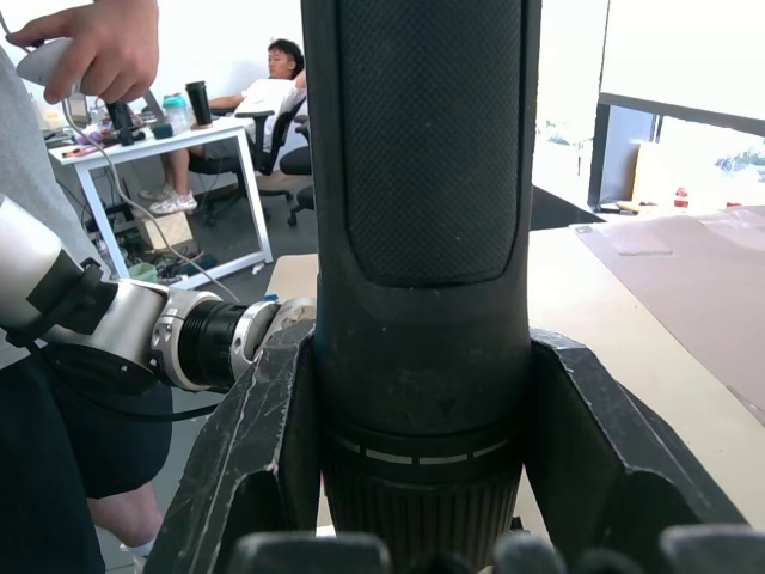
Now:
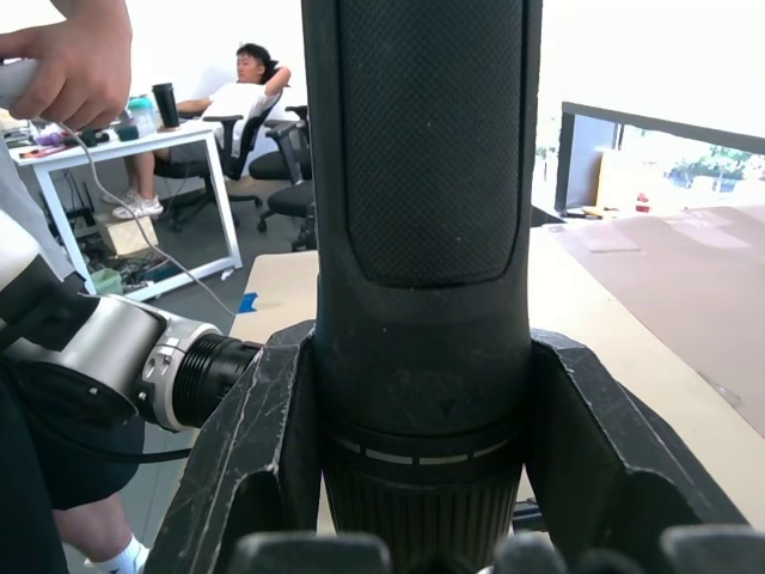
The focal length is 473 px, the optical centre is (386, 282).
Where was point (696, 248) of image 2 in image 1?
[733, 250]
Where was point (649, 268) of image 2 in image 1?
[680, 272]
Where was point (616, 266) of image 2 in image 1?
[644, 269]
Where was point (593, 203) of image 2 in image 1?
[628, 198]
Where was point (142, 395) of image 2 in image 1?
moved
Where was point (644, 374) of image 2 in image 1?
[668, 388]
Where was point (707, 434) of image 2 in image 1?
[733, 455]
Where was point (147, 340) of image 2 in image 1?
moved
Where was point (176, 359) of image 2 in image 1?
moved
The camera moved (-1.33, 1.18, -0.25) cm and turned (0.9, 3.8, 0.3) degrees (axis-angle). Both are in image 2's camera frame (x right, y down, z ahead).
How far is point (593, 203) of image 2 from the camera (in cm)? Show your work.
Match in image 1: (628, 198)
Lens distortion: small
Without the rotation = (628, 198) rotated by (-0.9, -3.8, -0.3) degrees = (589, 207)
Parallax in x = 589 - 593 = -4 px, too small to triangulate
Estimated depth ~ 157.7 cm
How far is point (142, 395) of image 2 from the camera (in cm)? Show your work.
Match in image 1: it moved, so can't triangulate
Estimated depth ~ 26.4 cm
